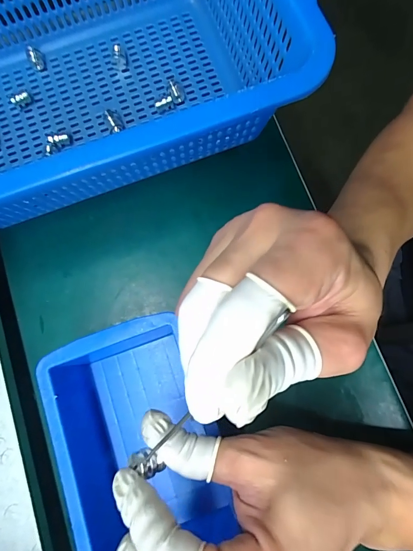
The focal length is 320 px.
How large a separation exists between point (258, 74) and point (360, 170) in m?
0.11

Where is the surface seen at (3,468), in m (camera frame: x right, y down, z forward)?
(-0.135, 0.129, 0.215)

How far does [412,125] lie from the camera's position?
239 mm

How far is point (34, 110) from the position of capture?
296 millimetres

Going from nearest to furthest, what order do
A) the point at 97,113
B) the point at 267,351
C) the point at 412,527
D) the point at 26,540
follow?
the point at 267,351 < the point at 412,527 < the point at 26,540 < the point at 97,113

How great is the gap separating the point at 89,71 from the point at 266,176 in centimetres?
19.6

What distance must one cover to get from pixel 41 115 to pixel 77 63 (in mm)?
62

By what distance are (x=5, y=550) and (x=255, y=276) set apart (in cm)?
24.9

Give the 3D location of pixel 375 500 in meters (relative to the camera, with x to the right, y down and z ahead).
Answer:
(0.078, 0.104, 0.148)

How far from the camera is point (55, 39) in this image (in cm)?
30.3

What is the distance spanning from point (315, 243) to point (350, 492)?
116 mm

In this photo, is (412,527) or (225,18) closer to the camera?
(412,527)

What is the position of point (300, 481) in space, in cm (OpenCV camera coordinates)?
(4.1, 9.0, 14.0)

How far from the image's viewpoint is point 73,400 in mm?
228

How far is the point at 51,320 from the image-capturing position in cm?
26.1

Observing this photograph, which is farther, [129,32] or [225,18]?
[129,32]

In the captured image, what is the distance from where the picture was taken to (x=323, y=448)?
155 millimetres

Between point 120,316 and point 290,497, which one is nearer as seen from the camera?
point 290,497

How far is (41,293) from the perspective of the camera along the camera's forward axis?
0.872 feet

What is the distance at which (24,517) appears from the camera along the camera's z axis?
209mm

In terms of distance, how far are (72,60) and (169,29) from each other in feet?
0.32

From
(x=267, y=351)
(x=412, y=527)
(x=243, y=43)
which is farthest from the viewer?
(x=243, y=43)

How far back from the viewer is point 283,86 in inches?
7.34
